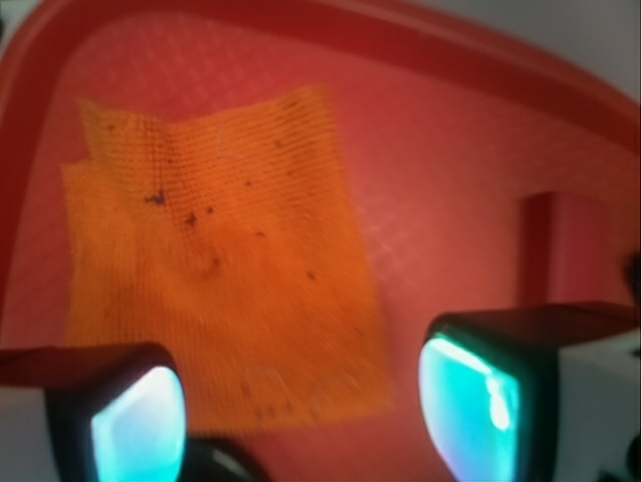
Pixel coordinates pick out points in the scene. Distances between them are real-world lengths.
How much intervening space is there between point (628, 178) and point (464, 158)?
84mm

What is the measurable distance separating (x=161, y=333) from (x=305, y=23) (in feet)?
0.384

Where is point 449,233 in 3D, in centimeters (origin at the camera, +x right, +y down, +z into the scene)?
(5.4, -0.5, 12.2)

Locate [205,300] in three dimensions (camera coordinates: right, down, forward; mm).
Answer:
(-33, 18, 108)

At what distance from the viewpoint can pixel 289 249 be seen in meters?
0.114

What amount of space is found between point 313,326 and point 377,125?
0.249 ft

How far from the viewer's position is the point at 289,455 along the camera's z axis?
0.112m

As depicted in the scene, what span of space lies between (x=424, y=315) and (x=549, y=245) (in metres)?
0.055

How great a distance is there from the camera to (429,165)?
0.400 feet

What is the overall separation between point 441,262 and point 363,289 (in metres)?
0.031

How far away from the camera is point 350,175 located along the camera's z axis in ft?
0.388

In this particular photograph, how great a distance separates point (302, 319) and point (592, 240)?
116 mm

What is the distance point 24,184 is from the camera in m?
0.107

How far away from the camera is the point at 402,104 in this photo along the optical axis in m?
0.122

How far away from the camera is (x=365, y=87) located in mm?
120

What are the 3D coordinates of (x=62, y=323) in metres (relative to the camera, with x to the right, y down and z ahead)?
(-0.082, 0.026, 0.107)

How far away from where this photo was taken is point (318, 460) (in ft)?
0.372

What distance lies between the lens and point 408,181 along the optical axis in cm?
12.1
